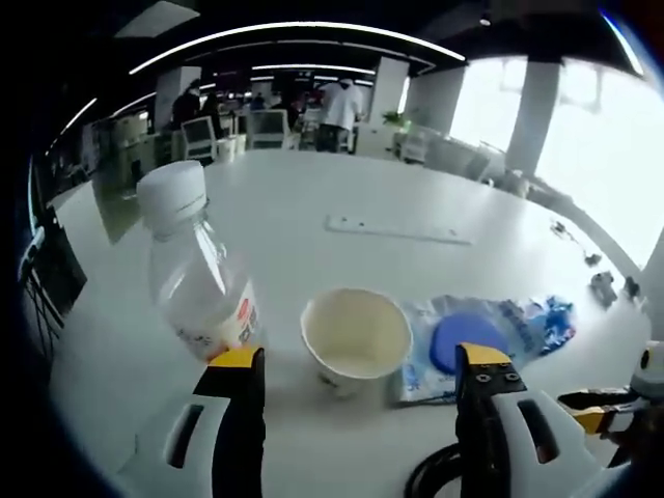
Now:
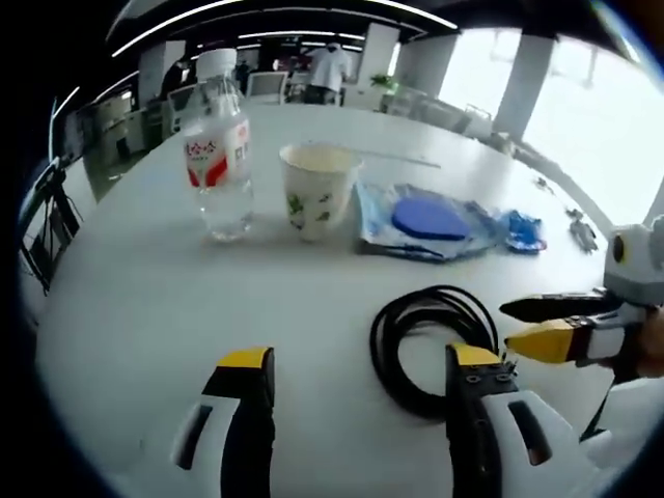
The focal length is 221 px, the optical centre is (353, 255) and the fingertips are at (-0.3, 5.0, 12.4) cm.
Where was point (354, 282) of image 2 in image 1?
[389, 441]
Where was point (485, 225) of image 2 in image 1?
[521, 335]
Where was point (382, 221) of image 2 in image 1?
[421, 363]
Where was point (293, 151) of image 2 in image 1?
[313, 319]
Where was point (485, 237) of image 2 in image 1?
[522, 351]
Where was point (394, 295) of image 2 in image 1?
[434, 447]
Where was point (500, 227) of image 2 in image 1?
[537, 335]
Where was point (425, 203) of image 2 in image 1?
[462, 316]
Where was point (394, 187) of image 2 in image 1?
[432, 303]
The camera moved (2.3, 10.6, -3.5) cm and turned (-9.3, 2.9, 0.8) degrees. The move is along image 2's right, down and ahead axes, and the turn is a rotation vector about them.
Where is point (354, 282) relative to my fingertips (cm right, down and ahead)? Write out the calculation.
Same point in image 1: (389, 441)
Lens distortion: too large to triangulate
Estimated depth ~ 19.0 cm
Right of the camera = (x - centre x) * depth / focal length = (354 - 353) * 19.0 / 221 = 0.1 cm
Down from the camera = (y - centre y) * depth / focal length = (282 - 255) * 19.0 / 221 = 2.3 cm
From the fingertips = (right, down, depth) - fingertips = (0.1, 2.3, 19.0) - (-0.3, 5.0, 12.4) = (0.4, -2.7, 6.6) cm
Would the fingertips close on that exact spot? no
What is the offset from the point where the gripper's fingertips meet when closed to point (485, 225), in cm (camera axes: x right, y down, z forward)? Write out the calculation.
Same point in image 1: (521, 335)
Lens distortion: too large to triangulate
Estimated depth ~ 27.2 cm
Right of the camera ~ 18.7 cm
Down from the camera ~ -4.3 cm
From the fingertips = (right, down, depth) - fingertips = (18.7, -4.3, 27.2) - (-0.3, 5.0, 12.4) = (19.0, -9.3, 14.8) cm
Would the fingertips close on that exact spot? no
